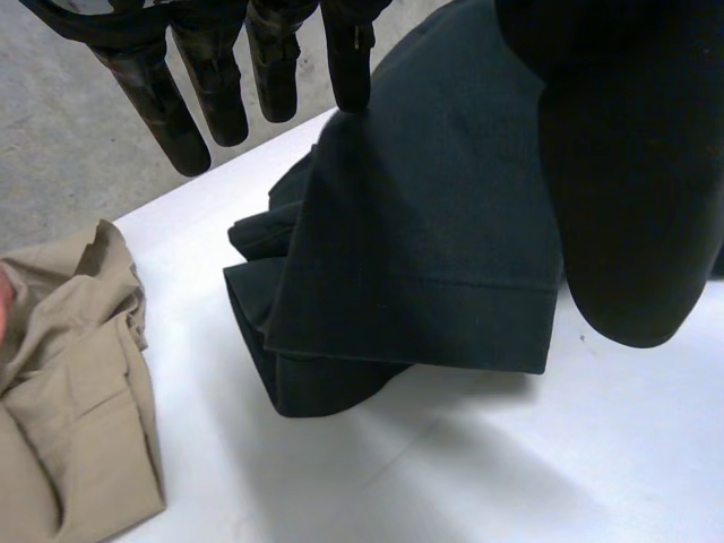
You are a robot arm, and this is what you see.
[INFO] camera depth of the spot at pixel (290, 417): 8.6 inches
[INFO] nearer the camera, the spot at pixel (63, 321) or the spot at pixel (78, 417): the spot at pixel (78, 417)
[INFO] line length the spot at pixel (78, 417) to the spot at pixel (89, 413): 0.3 inches
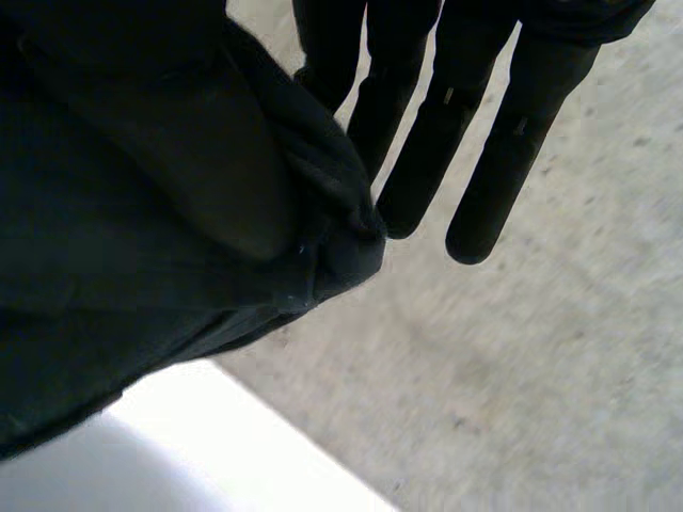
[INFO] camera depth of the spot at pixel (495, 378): 16.5 inches
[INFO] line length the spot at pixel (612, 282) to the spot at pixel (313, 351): 12.1 inches
